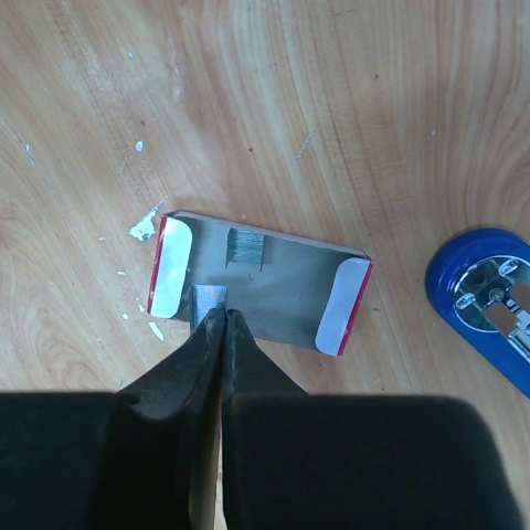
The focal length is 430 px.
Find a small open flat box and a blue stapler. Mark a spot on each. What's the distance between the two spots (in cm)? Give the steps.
Small open flat box: pixel (297, 289), depth ≈ 15.2 cm
Blue stapler: pixel (518, 331), depth ≈ 12.4 cm
Gap in the image plane ≈ 6.2 cm
Depth gap = 15.2 - 12.4 = 2.8 cm
Total distance = √(gap in the image plane² + depth gap²) = √(6.2² + 2.8²) = 6.8 cm
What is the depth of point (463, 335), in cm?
15.3
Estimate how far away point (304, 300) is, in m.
0.15
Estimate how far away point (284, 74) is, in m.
0.14
